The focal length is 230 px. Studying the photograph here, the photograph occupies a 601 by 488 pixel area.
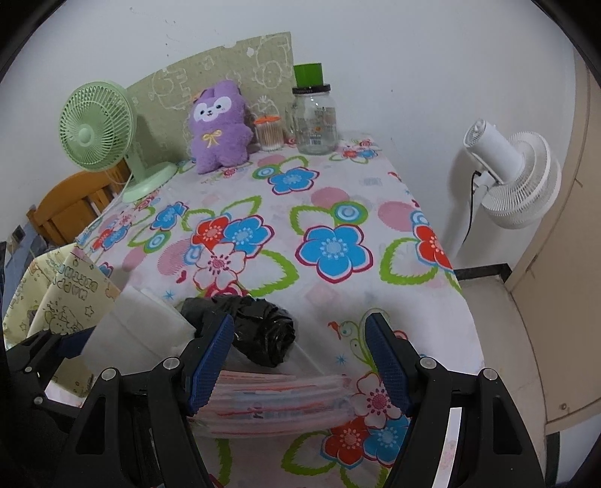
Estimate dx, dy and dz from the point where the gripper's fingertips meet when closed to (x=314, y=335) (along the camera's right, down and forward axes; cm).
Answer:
(1.1, 2.8, 5.4)

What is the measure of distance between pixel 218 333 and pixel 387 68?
61.0cm

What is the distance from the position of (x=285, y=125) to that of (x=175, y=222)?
331 millimetres

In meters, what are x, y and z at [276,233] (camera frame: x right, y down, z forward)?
(-0.027, -0.028, 0.275)

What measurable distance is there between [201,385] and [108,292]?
0.249 metres

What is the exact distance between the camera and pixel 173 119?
0.473 metres

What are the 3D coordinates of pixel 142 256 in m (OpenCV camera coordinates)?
(-0.234, -0.001, 0.288)

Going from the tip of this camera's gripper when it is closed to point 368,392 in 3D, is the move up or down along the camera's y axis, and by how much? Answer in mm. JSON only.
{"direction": "down", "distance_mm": 63}

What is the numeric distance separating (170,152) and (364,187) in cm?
55.6

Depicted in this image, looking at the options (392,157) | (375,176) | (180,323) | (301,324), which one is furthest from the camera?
(392,157)

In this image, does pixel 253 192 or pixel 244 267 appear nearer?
pixel 244 267

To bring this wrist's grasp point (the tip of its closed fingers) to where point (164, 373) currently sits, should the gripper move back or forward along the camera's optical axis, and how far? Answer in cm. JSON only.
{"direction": "back", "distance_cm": 6.5}

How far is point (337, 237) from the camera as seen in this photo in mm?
257

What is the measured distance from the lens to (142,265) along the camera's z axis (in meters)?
0.273

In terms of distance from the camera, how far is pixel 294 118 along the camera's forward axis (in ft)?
1.277

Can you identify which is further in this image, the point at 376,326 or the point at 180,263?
the point at 180,263

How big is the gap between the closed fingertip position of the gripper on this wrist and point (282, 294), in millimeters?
87

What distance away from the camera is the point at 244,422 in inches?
4.28

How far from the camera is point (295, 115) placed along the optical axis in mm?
384

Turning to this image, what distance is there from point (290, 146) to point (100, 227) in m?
0.492

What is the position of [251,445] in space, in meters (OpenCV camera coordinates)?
(-0.034, 0.136, 0.124)

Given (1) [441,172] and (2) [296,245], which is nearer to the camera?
(2) [296,245]

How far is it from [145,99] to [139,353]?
653mm

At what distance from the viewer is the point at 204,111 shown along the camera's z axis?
39.6 cm

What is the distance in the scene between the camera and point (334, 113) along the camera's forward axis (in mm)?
382

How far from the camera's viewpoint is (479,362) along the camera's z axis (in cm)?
13.5

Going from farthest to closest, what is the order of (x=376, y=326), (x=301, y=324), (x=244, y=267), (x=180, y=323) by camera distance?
(x=244, y=267), (x=301, y=324), (x=180, y=323), (x=376, y=326)
